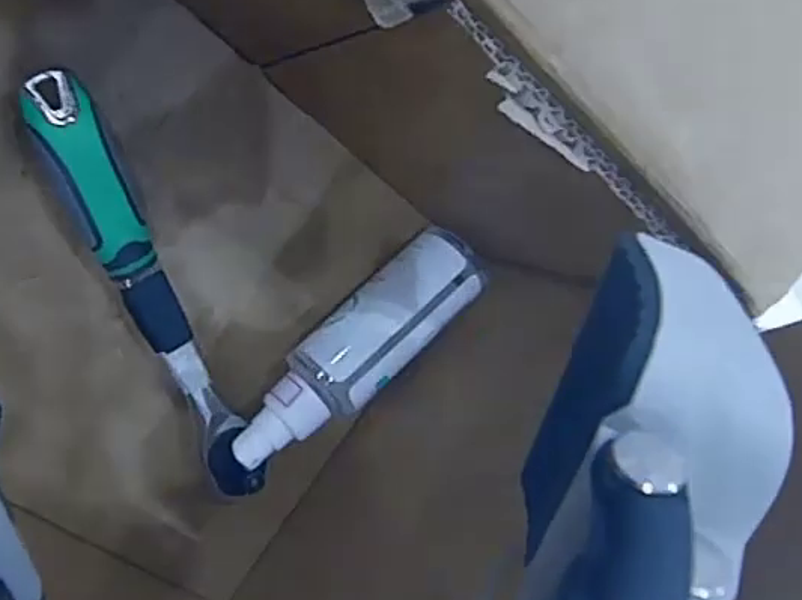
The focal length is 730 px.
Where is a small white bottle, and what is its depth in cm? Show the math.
Location: (381, 328)
Edges: (240, 463), (465, 245)
Size in pixels = sqrt((465 - 240)^2 + (463 - 245)^2) = 313 px
Actual size: about 14.1 cm
Depth = focal length * actual size / size in pixels = 730 * 14.1 / 313 = 32.9 cm
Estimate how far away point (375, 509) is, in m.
0.31
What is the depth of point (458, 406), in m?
0.31
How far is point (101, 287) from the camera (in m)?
0.32
